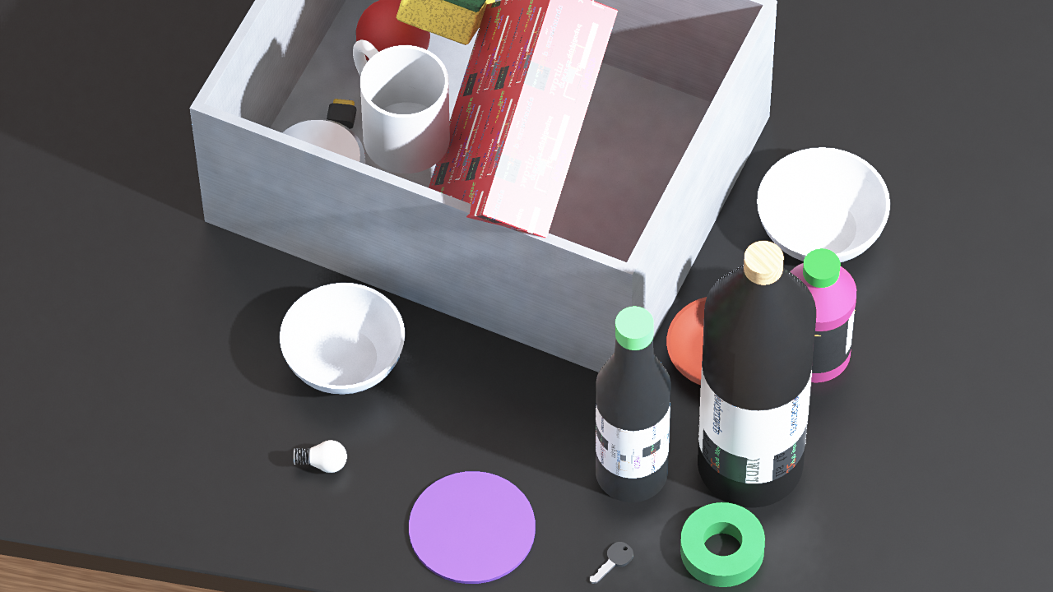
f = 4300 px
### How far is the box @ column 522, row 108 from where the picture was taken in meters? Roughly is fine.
about 3.5 metres

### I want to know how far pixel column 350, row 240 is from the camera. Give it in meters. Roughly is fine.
about 3.6 metres

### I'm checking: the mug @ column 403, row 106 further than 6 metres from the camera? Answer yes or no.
no

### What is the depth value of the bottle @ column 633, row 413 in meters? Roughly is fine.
about 3.4 metres

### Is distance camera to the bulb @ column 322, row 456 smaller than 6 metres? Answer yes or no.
yes

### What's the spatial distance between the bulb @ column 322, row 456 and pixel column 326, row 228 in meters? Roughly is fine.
about 0.2 metres

